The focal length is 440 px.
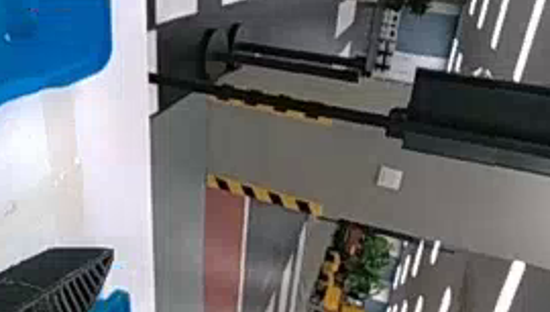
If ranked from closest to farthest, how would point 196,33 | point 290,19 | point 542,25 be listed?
point 196,33
point 290,19
point 542,25

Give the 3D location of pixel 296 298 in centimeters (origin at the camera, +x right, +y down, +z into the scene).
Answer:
(40.1, 266.9, 852.2)

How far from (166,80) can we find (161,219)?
95.5cm

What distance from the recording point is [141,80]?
64.7 centimetres

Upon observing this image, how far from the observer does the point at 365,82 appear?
2.979 m

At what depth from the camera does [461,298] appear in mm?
6412

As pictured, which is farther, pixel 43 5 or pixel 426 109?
pixel 426 109

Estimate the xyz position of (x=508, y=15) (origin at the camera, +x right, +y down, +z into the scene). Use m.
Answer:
(3.795, -2.292, 6.969)

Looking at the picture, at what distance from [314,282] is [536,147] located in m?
9.112

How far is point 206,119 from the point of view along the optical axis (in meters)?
2.767

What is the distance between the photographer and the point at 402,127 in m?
1.644

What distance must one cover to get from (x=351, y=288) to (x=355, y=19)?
6.685 meters

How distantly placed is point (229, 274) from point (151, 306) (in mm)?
3282

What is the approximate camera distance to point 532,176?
230.8cm

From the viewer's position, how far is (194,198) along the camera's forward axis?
9.479 ft

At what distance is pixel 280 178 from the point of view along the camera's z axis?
110.10 inches

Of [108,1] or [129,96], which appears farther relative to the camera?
[129,96]

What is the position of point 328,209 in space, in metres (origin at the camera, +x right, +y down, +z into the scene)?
(0.334, 0.324, 2.774)

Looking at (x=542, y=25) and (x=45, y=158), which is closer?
(x=45, y=158)

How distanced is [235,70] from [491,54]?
611.6cm

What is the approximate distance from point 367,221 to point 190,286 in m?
1.374

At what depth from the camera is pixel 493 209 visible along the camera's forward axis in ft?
8.037

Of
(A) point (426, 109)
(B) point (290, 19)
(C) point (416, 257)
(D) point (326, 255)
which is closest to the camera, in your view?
(A) point (426, 109)
